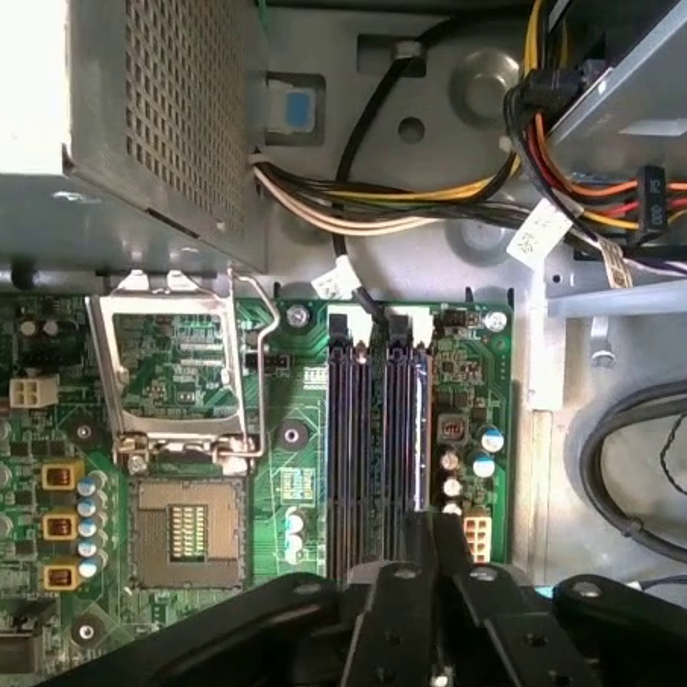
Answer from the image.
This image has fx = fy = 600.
Grasp planning: width of the CPU socket? Answer in centimeters. A rough figure will do. Spell it out. -> Four centimetres
What depth would a depth sensor at the camera report for the CPU socket? Answer in centimeters. A rough figure will do. Spell it out. -> Twenty-two centimetres
Distance of the ram from the lens? Answer in centimeters. A rough figure will do. Spell it out. -> Twenty centimetres
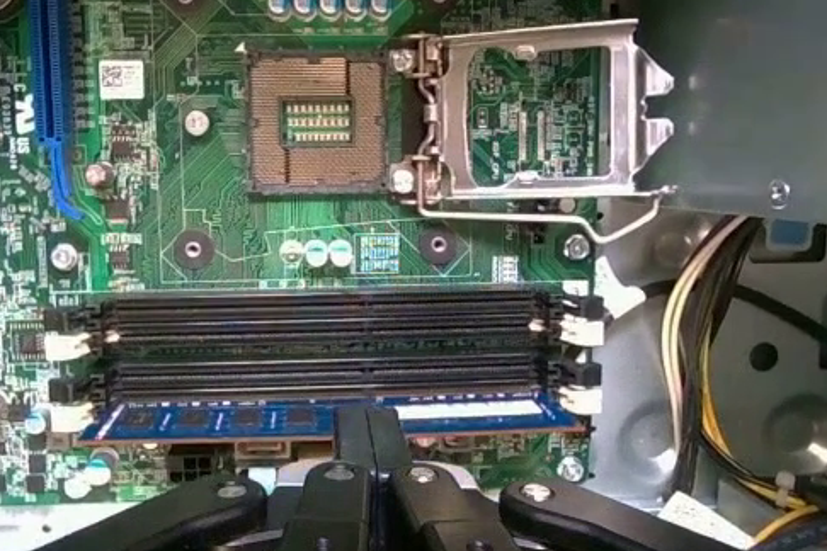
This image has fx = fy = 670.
Grasp planning: width of the open processor socket? Answer in centimeters. A rough figure will do. Spell it out. -> Four centimetres
What depth would a depth sensor at the camera report for the ram? Answer in centimeters. A rough figure will do. Spell it out. -> Nineteen centimetres
Distance of the open processor socket from the lens? Answer in centimeters. A rough figure will do. Spell it out. -> Twenty centimetres
